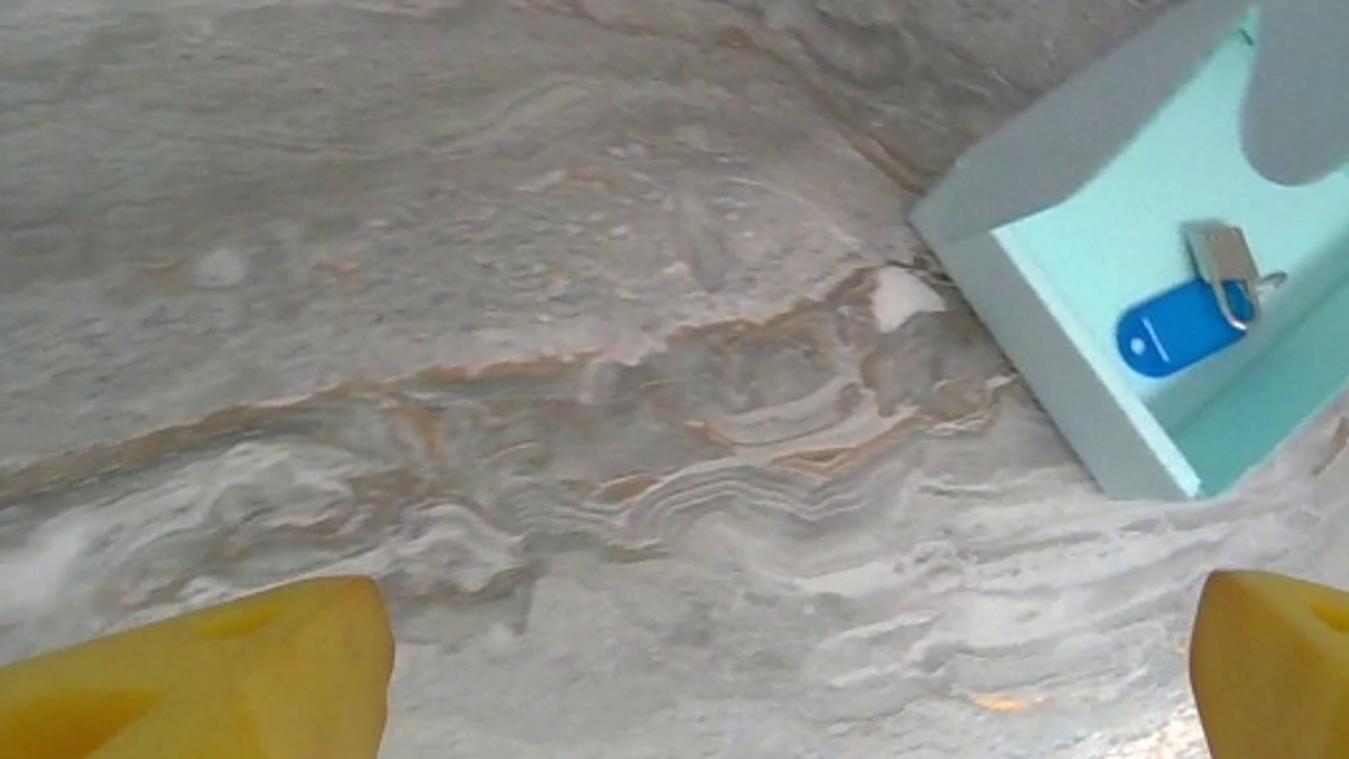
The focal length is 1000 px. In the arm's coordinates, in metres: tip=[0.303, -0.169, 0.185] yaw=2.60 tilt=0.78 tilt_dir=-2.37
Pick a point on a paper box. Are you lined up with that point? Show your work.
Paper box: pixel (1276, 112)
Spot straight below the gripper: (627, 592)
Offset right in the image ≈ 0.084 m
Offset up in the image ≈ 0.072 m
Image right, in the arm's axes = (cos(yaw), sin(yaw)) = (cos(2.60), sin(2.60)) = (-0.857, 0.516)
Image up, in the arm's axes = (-sin(yaw), cos(yaw)) = (-0.516, -0.857)
Move = offset right × image right + offset up × image up = 0.084 × (-0.857, 0.516) + 0.072 × (-0.516, -0.857) = (-0.109, -0.018) m
New position = tip + move = (0.303, -0.169) + (-0.109, -0.018) = (0.194, -0.187) m
Length of the move = √((-0.109)² + (-0.018)²) = 0.110 m
Lined up (within 0.02 m)? 0.110 ≥ 0.02, so no
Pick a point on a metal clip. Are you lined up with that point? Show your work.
Metal clip: pixel (1221, 251)
Spot straight below the gripper: (627, 592)
Offset right in the image ≈ 0.181 m
Offset up in the image ≈ 0.101 m
Image right, in the arm's axes = (cos(yaw), sin(yaw)) = (cos(2.60), sin(2.60)) = (-0.857, 0.516)
Image up, in the arm's axes = (-sin(yaw), cos(yaw)) = (-0.516, -0.857)
Move = offset right × image right + offset up × image up = 0.181 × (-0.857, 0.516) + 0.101 × (-0.516, -0.857) = (-0.207, 0.007) m
New position = tip + move = (0.303, -0.169) + (-0.207, 0.007) = (0.096, -0.162) m
Length of the move = √((-0.207)² + 0.007²) = 0.207 m
Lined up (within 0.02 m)? 0.207 ≥ 0.02, so no
